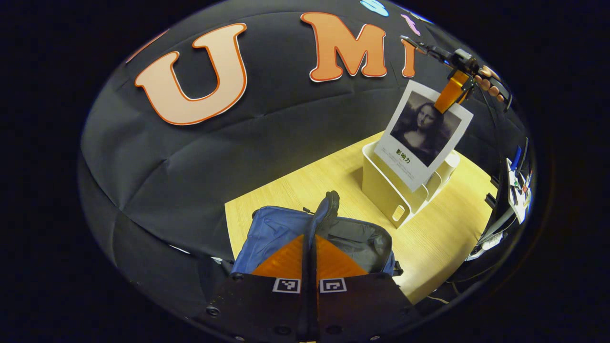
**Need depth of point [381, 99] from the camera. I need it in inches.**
20.6 in.

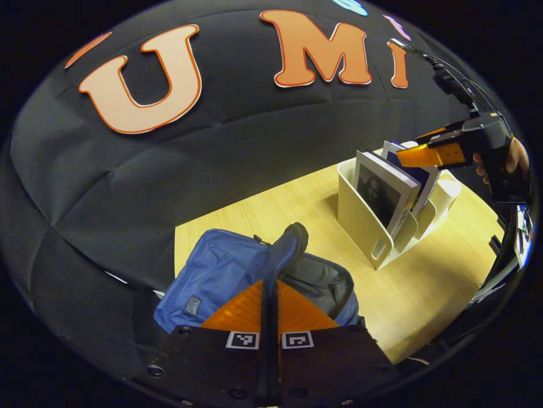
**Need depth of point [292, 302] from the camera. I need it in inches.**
4.0 in.

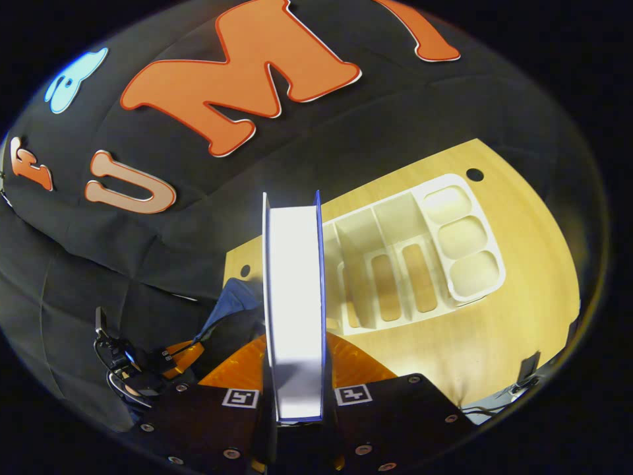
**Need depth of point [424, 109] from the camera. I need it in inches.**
13.7 in.

